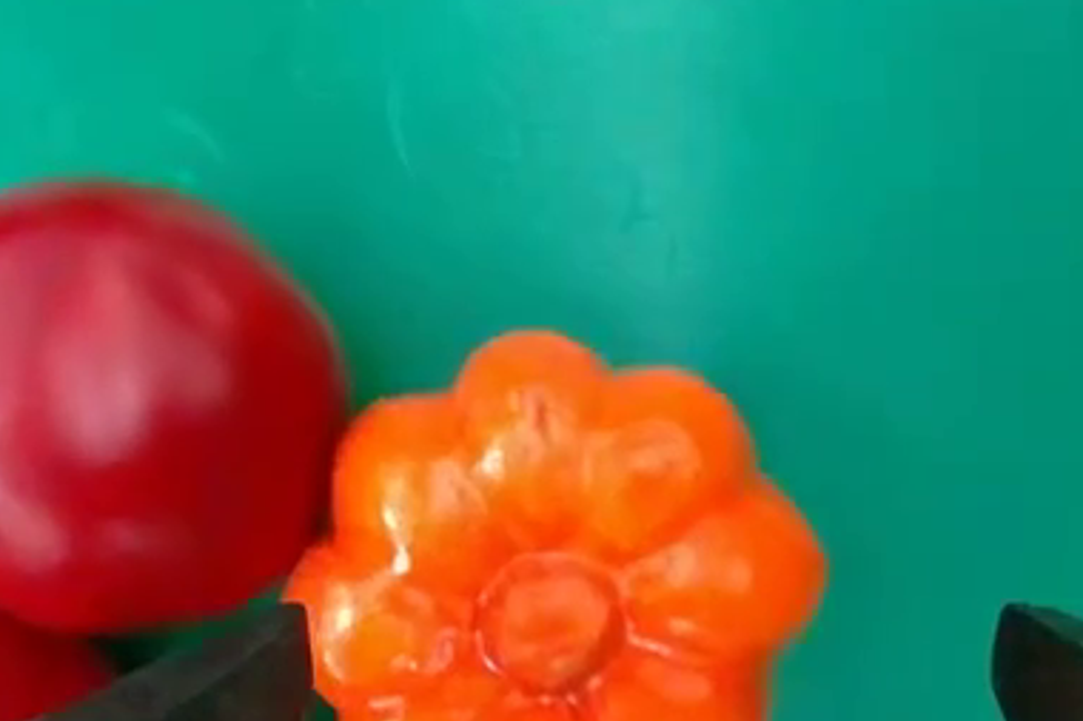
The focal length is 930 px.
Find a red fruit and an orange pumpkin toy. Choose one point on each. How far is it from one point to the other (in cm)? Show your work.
Red fruit: pixel (95, 391), depth ≈ 12.2 cm
Orange pumpkin toy: pixel (557, 588), depth ≈ 13.2 cm
Difference across the image ≈ 6.7 cm
Depth difference = 13.2 − 12.2 = 1.0 cm
Total distance = √(difference across the image² + depth difference²) = √(6.7² + 1.0²) = 6.8 cm
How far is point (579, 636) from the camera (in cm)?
13.2
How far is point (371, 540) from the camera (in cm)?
13.3
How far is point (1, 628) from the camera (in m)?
0.142
